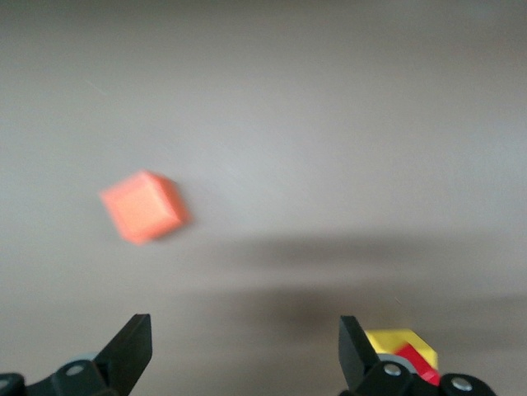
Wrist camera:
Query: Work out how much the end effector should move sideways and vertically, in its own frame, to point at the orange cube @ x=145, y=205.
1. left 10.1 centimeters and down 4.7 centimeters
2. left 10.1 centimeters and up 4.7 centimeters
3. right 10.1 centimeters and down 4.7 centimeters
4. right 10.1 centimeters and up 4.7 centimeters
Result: 2
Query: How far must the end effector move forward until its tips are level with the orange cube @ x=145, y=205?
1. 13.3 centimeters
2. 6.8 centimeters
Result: 1
